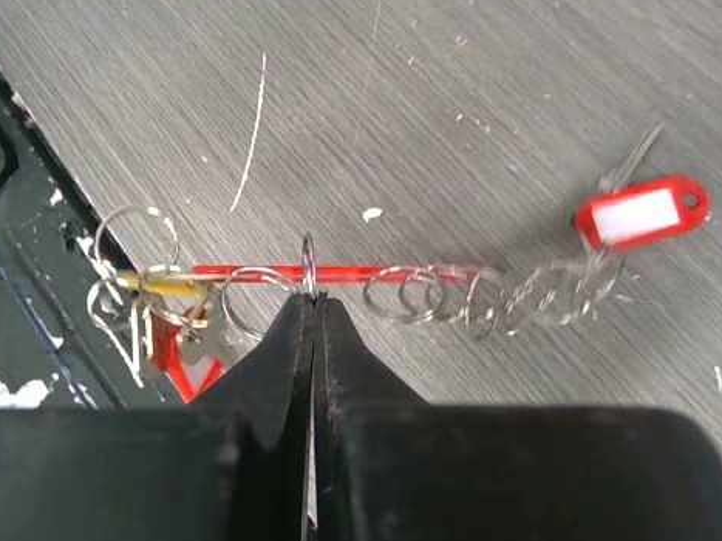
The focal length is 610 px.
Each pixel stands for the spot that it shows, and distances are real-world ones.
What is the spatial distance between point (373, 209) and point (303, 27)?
3.74 inches

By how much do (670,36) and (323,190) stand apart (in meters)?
0.155

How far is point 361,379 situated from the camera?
9.2 centimetres

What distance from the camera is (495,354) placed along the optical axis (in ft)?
0.860

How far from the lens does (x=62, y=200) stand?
12.86 inches

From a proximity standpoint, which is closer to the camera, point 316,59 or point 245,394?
point 245,394

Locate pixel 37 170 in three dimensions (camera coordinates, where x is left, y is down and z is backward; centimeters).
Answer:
(18.4, -5.7, -33.1)

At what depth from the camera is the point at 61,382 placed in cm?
32.7

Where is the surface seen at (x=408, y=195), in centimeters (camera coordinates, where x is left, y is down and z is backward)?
(-2.1, -3.4, -27.1)

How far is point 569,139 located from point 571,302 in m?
0.066

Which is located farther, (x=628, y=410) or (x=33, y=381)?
(x=33, y=381)

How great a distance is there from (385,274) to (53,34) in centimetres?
23.9

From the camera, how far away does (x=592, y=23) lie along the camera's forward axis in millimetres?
247

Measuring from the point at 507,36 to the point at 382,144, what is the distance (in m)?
0.070

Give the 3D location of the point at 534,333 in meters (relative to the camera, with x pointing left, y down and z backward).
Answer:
(-0.071, 0.026, -0.258)

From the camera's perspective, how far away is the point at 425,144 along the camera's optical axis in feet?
0.881

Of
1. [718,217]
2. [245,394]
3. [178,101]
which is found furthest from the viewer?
[178,101]

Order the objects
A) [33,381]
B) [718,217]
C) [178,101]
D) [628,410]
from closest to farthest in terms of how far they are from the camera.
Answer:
[628,410]
[718,217]
[178,101]
[33,381]

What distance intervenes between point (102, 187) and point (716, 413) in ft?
0.993

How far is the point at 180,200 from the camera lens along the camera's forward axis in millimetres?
306

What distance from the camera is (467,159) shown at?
10.36 inches

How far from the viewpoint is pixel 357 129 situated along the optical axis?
0.277 metres

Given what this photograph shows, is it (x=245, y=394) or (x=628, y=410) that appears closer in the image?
(x=628, y=410)
